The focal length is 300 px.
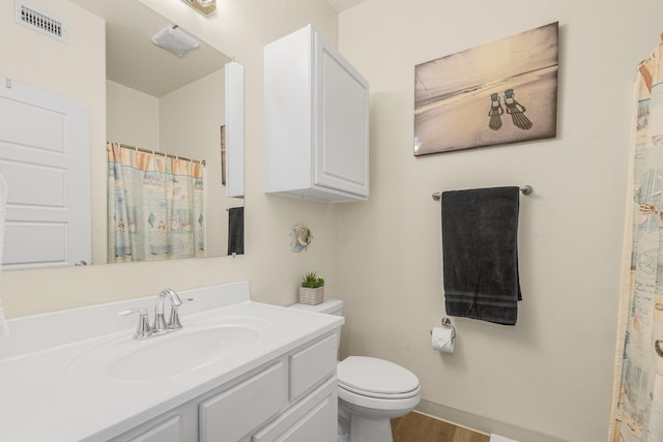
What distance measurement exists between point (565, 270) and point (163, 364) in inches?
69.2

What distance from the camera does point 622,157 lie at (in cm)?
136

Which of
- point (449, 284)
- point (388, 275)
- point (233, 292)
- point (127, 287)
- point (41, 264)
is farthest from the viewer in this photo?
point (388, 275)

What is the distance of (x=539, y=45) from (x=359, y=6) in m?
1.17

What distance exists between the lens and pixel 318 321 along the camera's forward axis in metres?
1.09

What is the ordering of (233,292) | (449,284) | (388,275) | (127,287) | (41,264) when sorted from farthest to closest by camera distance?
(388,275), (449,284), (233,292), (127,287), (41,264)

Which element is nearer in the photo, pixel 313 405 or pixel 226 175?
pixel 313 405

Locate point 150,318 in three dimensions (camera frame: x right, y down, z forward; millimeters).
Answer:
(-633, 341, 1056)

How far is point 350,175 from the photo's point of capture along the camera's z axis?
1.65 m

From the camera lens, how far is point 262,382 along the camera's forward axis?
0.80 metres

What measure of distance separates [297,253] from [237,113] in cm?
82

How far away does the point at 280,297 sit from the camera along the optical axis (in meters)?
1.64

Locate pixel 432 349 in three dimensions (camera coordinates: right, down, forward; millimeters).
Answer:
(602, 765, 1795)

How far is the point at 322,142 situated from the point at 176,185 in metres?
0.66

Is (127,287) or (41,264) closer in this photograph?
(41,264)

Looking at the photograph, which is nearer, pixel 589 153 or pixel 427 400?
pixel 589 153

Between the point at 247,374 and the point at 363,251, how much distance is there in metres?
1.37

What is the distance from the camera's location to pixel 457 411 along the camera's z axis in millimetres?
1728

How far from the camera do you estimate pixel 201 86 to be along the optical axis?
4.15 feet

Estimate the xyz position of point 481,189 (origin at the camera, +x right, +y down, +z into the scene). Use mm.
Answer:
(794, -165, 1599)

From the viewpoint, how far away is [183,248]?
1.20 metres

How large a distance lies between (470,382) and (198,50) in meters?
2.15

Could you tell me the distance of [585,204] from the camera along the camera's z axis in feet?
4.70
